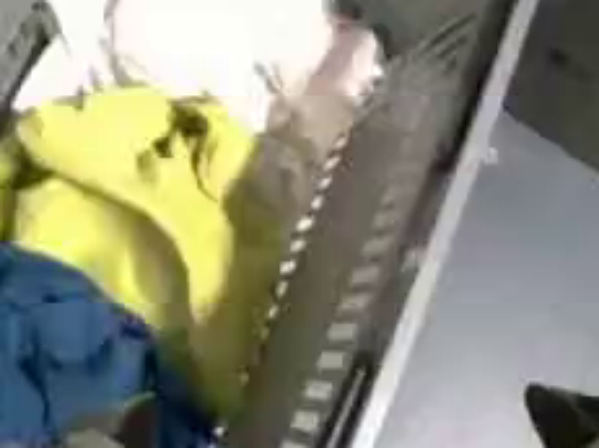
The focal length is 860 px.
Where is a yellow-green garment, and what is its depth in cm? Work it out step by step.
Position in the image: (112, 187)
Edges: (13, 127), (267, 292)
Size in pixels = √((267 − 13)² + (292 − 127)²) = 303 px
True size ≈ 18.0 cm
Depth = focal length × true size ÷ size in pixels = 860 × 18.0 ÷ 303 = 51.1 cm
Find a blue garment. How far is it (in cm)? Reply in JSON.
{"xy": [9, 353], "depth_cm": 46.8}
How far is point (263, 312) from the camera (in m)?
0.54
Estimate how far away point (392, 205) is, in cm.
45.1
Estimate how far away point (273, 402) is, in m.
0.47
